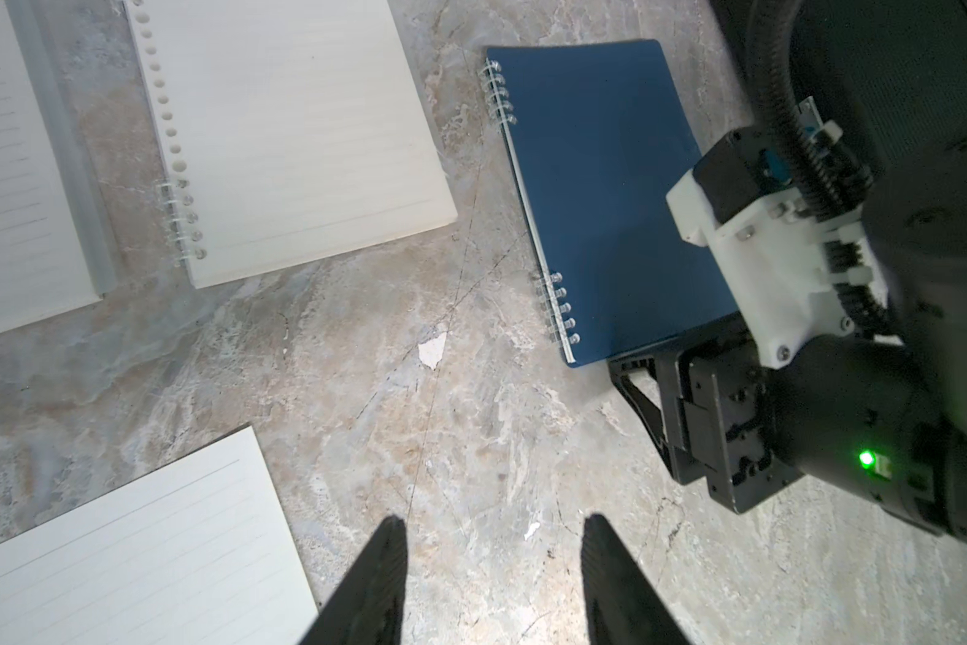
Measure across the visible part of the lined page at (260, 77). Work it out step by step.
Actual span ≈ 15.0 cm
Opposite edges: (151, 104), (401, 44)
Apparent span = √((401 − 151)² + (104 − 44)²) = 257 px
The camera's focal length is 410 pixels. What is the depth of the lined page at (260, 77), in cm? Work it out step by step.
Distance from the camera = focal length × actual span ÷ apparent span = 410 × 15.0 ÷ 257 = 23.9 cm
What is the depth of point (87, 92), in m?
0.226
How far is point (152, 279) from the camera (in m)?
0.216
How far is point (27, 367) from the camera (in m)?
0.198
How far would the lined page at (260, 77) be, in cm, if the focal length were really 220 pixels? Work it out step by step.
Distance from the camera = focal length × actual span ÷ apparent span = 220 × 15.0 ÷ 257 = 12.8 cm
